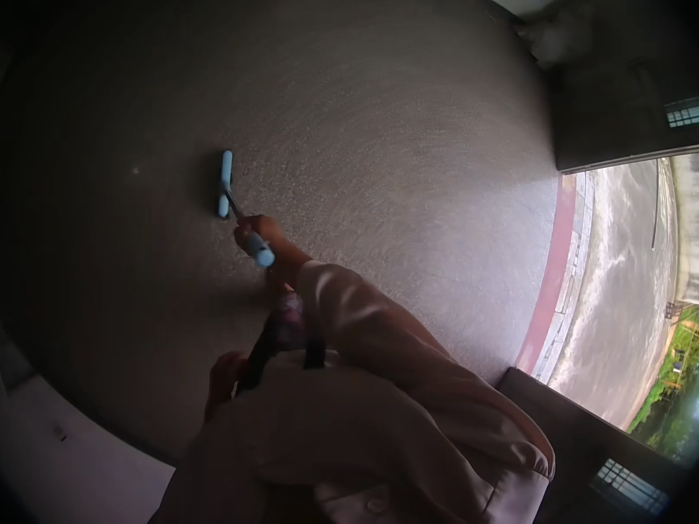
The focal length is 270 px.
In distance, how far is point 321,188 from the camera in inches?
49.59

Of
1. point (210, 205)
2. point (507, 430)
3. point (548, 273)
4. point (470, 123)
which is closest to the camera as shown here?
point (507, 430)

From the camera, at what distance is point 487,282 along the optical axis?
147.1 centimetres

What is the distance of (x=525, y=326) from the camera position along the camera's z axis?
159.4cm

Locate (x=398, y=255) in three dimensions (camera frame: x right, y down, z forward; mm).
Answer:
(247, -30, 1348)

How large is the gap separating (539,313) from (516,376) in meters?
0.498

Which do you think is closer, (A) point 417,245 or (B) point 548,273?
(A) point 417,245

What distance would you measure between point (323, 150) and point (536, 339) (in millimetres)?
2003

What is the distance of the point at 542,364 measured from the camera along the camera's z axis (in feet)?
5.726

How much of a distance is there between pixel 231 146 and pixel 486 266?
1570 millimetres

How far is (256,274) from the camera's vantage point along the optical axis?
48.77 inches

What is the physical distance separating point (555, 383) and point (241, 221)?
3.045 meters

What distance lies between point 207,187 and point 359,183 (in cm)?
76.9

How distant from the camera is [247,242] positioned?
452 mm

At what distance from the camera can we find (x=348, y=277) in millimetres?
396

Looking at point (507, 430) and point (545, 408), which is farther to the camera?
point (545, 408)

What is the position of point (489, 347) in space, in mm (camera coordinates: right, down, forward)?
(911, 567, 1528)

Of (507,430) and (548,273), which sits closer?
(507,430)

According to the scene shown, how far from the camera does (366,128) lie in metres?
1.268

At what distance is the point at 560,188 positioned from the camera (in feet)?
5.103

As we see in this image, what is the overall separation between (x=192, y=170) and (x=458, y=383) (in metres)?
1.472

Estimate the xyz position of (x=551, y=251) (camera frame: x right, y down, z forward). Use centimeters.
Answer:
(149.0, -5.5, 156.9)

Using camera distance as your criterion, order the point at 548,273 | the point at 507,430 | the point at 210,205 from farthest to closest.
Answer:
1. the point at 548,273
2. the point at 210,205
3. the point at 507,430
